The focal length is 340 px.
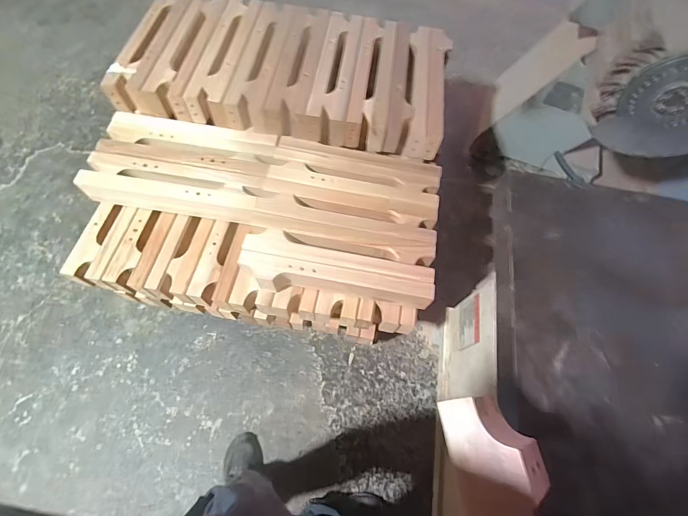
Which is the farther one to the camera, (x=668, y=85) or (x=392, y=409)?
(x=392, y=409)

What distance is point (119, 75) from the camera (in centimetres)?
98.2

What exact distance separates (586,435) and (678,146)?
1.06m

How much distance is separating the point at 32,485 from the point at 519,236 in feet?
5.27

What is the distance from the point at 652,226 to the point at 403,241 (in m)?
0.51

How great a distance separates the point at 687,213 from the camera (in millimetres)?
617

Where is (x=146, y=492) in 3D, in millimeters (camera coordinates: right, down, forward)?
(-643, 763, 1097)

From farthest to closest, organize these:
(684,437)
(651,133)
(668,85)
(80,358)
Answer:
(80,358), (651,133), (668,85), (684,437)

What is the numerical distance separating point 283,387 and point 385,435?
404 millimetres

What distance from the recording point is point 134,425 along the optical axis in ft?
3.88

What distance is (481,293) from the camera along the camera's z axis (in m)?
0.93

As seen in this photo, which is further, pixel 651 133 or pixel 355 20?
pixel 355 20

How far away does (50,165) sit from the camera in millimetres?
1545

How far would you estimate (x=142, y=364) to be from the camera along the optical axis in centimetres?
126.3

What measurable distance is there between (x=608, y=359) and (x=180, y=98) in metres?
1.19

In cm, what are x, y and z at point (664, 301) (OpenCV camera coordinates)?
(51.6, 7.0, 54.4)

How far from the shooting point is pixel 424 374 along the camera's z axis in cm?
128.5

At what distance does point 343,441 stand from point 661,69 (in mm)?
1427

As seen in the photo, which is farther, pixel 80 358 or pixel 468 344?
pixel 80 358

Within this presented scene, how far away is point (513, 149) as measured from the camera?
1.79 metres

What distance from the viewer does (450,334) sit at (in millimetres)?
1101

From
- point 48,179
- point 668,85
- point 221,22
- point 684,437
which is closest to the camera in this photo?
point 684,437

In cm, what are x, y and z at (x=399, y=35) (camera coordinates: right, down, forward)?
(19.3, -78.2, 118.3)
